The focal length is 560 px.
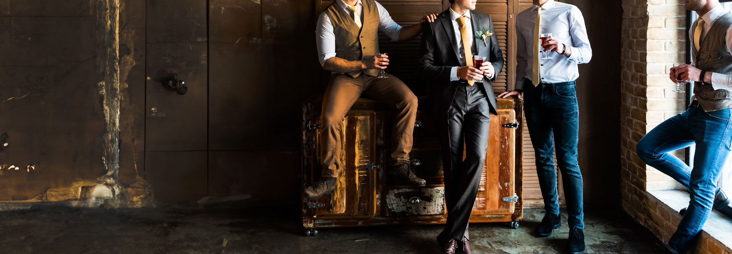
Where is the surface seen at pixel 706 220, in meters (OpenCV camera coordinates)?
(2.00, 0.55, 3.29)

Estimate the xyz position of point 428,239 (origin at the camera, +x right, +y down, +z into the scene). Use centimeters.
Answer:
(43, 78, 387)

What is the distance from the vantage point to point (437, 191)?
13.0ft

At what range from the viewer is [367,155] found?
3.89m

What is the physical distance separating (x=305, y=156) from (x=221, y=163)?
976 mm

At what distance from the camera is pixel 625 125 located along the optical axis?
440 cm

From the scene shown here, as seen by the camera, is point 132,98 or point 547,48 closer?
point 547,48

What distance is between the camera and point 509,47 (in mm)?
4402

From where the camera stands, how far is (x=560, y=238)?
386 centimetres

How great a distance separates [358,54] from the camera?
3.86 metres

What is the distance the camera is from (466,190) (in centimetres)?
355

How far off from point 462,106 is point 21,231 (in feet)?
10.5

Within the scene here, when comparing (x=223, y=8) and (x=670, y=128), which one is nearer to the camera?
(x=670, y=128)

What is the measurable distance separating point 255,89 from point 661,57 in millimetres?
3037

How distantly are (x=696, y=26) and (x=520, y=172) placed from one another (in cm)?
145

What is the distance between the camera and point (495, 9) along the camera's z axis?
4.37 metres

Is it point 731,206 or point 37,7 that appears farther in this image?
point 37,7

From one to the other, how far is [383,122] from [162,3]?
6.60 ft

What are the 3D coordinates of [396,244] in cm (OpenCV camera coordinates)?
(21, 79, 377)

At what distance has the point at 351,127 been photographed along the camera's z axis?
3.85 m

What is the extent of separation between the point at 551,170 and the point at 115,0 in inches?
138
